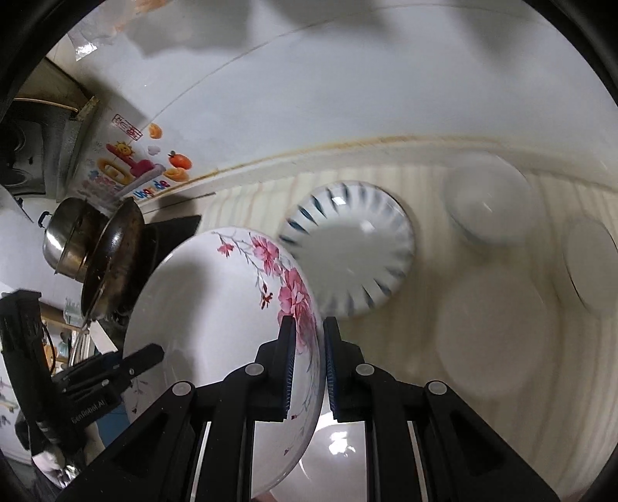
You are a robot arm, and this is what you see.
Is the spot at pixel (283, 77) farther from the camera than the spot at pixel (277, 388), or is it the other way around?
The spot at pixel (283, 77)
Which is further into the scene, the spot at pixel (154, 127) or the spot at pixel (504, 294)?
The spot at pixel (154, 127)
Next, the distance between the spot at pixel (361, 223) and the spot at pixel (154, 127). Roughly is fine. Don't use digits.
Forty-three centimetres
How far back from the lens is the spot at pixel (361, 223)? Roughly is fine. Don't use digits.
Thirty-two centimetres
